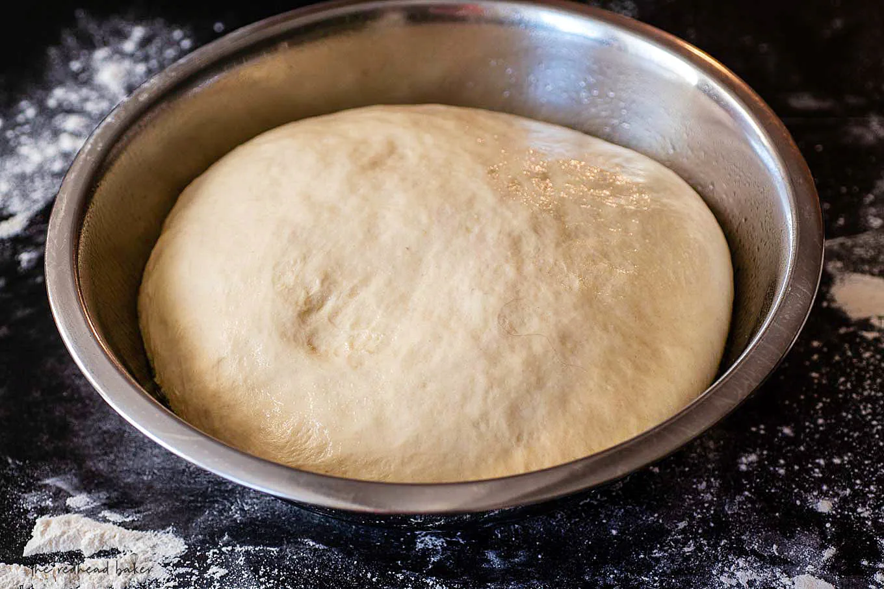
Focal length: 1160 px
| length of the bread dough at pixel (435,296) | 21.5 centimetres |
| the bread dough at pixel (435,296) camera distance | 41.3 centimetres |
